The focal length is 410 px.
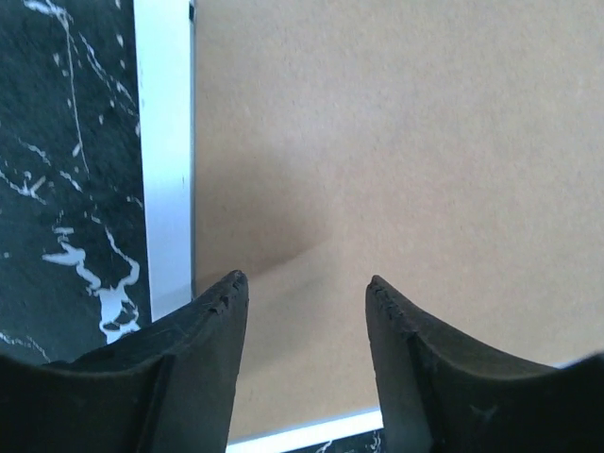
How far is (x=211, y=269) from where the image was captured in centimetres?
16.4

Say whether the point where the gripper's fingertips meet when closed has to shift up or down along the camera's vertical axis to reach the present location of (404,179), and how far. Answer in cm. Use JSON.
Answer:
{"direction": "up", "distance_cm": 3.9}

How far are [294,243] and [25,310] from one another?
10.6 centimetres

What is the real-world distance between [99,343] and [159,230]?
0.063 metres

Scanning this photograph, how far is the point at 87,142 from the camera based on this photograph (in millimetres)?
139

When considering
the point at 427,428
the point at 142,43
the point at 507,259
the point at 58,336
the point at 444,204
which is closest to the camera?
the point at 427,428

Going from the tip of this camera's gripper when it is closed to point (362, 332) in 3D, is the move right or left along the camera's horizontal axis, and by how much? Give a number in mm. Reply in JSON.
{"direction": "right", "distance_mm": 30}

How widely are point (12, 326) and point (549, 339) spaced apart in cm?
30.3

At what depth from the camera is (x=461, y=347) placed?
0.079 meters

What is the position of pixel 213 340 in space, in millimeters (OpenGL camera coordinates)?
(-21, -27, -98)

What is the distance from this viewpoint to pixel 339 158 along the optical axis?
161mm

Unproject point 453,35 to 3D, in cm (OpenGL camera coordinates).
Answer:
(5.8, 7.3, -15.5)

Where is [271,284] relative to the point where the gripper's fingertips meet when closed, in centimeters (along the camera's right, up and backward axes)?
(-1.4, -0.6, -2.6)

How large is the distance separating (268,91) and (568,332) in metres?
0.265

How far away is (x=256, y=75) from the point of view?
0.138 metres

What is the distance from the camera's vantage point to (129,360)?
2.75 inches

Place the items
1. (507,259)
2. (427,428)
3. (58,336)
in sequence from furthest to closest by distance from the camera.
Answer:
(507,259) > (58,336) > (427,428)

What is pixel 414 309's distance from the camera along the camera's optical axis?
105mm

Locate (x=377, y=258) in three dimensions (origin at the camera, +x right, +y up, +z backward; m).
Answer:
(0.035, -0.015, -0.189)

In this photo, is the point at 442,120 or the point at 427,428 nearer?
the point at 427,428

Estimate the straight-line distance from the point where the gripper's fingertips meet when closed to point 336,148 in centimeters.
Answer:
5.2

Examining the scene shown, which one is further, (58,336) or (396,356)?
(58,336)

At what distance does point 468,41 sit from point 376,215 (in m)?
0.078

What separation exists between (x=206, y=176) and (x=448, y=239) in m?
0.121

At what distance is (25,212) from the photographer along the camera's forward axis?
0.142m

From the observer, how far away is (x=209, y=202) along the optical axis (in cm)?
15.2
